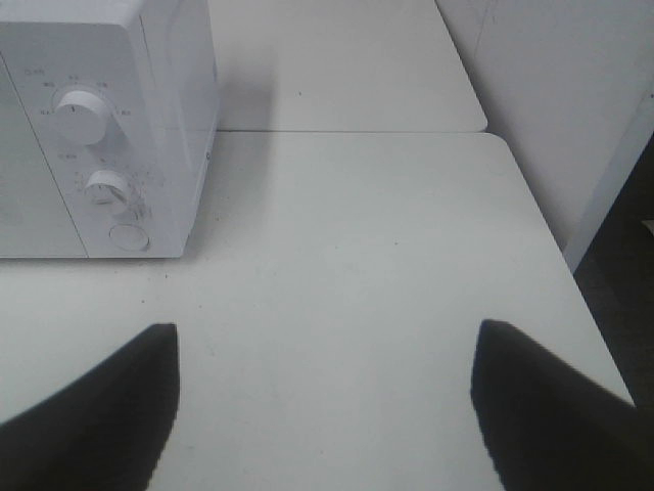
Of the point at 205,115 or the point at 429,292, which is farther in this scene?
the point at 205,115

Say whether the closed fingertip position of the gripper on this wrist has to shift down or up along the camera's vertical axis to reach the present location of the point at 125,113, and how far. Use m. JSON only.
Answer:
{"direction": "up", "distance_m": 0.118}

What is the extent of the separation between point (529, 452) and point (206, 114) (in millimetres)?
584

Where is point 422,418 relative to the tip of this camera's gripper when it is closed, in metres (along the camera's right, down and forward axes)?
(0.076, 0.124, 0.291)

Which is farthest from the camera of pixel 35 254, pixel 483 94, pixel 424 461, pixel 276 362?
pixel 483 94

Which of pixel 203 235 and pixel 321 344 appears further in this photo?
pixel 203 235

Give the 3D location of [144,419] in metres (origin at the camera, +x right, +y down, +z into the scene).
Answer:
(-0.035, 0.037, 0.098)

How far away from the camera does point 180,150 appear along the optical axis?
0.49 m

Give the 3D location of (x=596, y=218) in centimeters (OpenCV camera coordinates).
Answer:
(29.3, -0.8, 56.0)

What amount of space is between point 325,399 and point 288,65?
0.57 meters

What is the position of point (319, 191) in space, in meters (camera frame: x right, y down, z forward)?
(-0.009, -0.040, 0.614)

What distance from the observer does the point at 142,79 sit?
38.6 centimetres

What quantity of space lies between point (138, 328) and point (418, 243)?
11.59 inches

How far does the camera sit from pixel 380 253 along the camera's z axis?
1.781 feet

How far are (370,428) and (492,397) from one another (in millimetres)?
319

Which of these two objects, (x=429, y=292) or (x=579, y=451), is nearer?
(x=579, y=451)

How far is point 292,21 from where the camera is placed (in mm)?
947

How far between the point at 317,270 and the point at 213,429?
0.600ft

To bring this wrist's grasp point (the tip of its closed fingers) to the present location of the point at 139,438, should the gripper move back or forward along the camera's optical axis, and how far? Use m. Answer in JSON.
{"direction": "back", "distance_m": 0.024}

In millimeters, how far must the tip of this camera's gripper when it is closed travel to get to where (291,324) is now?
361

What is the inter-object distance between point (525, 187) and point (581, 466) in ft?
1.95

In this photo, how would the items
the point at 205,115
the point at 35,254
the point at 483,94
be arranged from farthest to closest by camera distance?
the point at 483,94 > the point at 205,115 > the point at 35,254

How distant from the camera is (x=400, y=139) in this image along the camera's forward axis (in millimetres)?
695

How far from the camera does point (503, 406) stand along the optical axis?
105 millimetres

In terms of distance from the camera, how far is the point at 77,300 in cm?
49.3

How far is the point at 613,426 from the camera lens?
0.07m

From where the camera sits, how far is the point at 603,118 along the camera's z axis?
0.52 meters
